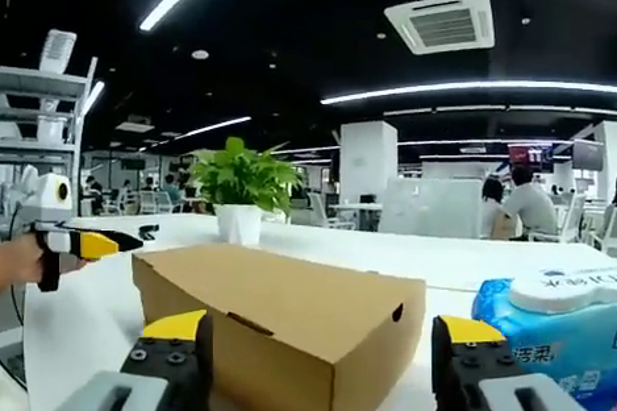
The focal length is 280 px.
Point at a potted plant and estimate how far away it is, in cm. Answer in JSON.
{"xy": [245, 182], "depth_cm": 79.3}
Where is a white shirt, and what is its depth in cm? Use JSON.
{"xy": [529, 202], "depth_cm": 190.3}
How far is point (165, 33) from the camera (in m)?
2.401
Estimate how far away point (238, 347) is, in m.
0.153
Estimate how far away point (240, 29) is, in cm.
253.6
